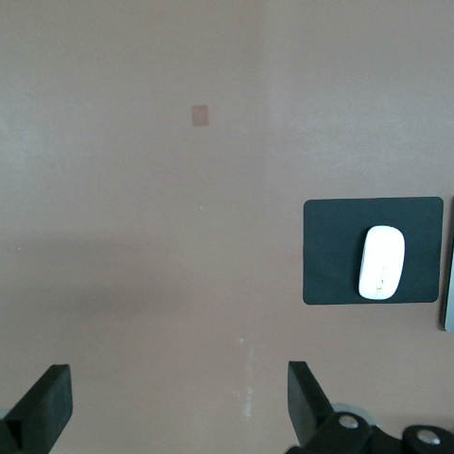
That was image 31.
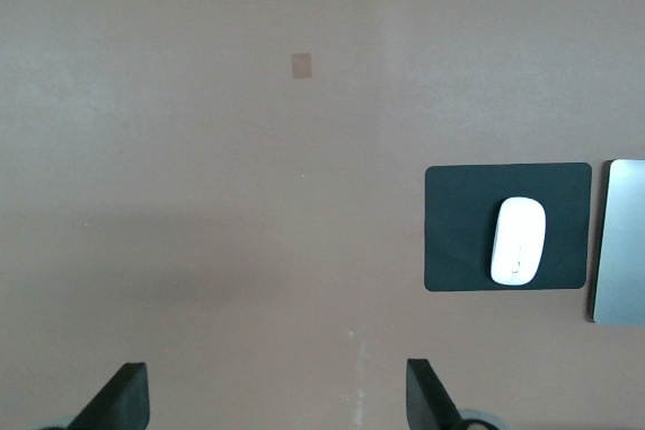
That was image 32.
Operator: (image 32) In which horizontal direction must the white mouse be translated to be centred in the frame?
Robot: Left.
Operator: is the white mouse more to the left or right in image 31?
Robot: Right.
